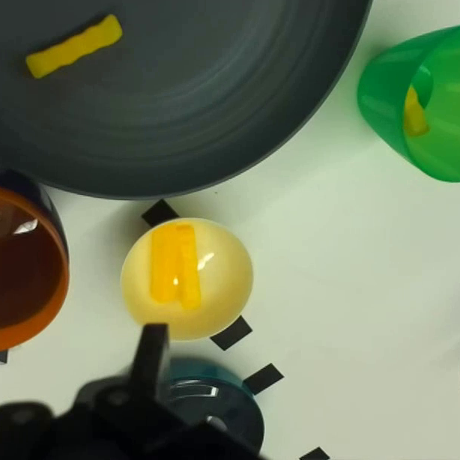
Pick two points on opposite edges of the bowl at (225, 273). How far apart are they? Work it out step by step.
Physical size ≈ 8.1 cm
Edges: (128, 252), (246, 303)
Size in pixels = √((246 − 128)² + (303 − 252)²) = 129 px
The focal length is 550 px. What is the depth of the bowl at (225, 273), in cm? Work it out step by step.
Distance = focal length × physical size ÷ size in pixels = 550 × 8.1 ÷ 129 = 34.5 cm
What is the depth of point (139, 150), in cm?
31.9
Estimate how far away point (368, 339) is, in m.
0.42
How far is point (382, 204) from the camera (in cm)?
37.8
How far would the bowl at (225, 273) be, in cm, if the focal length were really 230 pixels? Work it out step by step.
Distance = focal length × physical size ÷ size in pixels = 230 × 8.1 ÷ 129 = 14.4 cm
